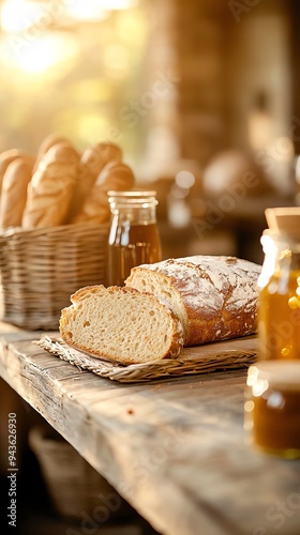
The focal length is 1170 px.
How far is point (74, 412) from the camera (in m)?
1.530
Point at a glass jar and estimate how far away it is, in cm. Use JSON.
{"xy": [132, 233], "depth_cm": 195.9}
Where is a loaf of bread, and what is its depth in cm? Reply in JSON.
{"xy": [204, 294], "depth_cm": 177.8}
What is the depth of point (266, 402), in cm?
134.7
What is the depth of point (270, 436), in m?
1.349
